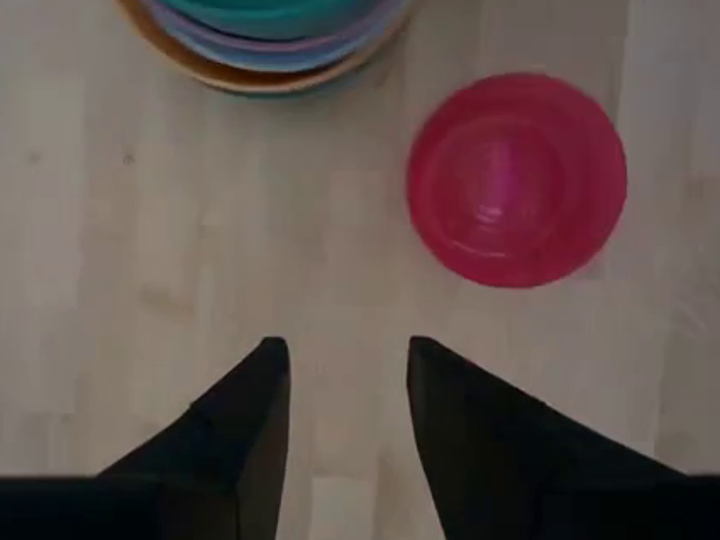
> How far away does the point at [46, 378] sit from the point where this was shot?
14.7 inches
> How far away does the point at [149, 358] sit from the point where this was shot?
14.6 inches
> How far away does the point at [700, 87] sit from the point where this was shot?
13.7 inches
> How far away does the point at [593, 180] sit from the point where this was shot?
13.0 inches
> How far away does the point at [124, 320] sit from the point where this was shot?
14.5 inches
